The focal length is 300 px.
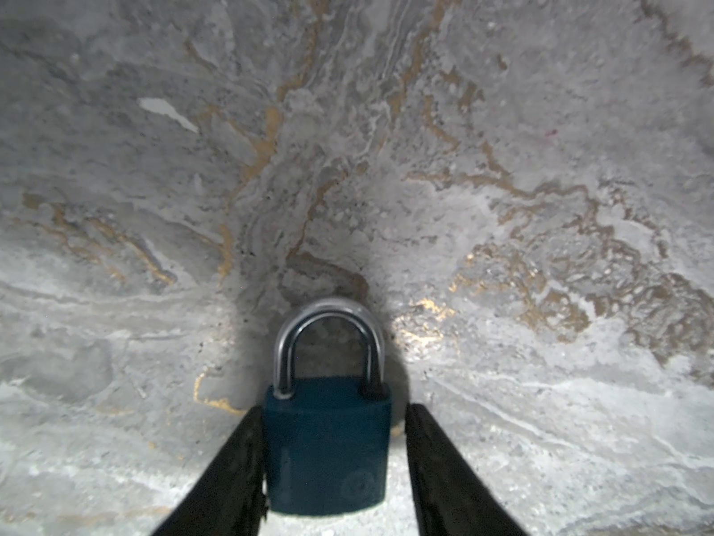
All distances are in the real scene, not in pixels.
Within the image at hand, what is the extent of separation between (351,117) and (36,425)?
0.416 feet

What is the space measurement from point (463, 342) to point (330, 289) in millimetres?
47

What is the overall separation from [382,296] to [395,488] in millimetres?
69

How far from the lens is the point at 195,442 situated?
3.81 inches

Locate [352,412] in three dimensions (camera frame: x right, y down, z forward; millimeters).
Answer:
(-2, 37, 85)

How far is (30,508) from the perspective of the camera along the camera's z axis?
95mm

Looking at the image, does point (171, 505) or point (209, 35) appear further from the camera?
point (171, 505)

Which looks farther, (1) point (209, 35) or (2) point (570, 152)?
(2) point (570, 152)

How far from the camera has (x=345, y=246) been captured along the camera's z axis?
0.09m

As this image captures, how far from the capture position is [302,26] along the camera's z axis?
71 mm

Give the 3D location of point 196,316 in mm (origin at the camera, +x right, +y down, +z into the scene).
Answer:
(-47, 13, 86)

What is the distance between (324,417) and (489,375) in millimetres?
58

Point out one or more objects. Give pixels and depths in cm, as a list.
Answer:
- blue padlock [325,454]: 8.5 cm

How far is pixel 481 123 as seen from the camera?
0.08m

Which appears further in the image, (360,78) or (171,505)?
(171,505)

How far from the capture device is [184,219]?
0.08m

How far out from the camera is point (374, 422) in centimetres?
8.7

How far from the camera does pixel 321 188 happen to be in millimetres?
82
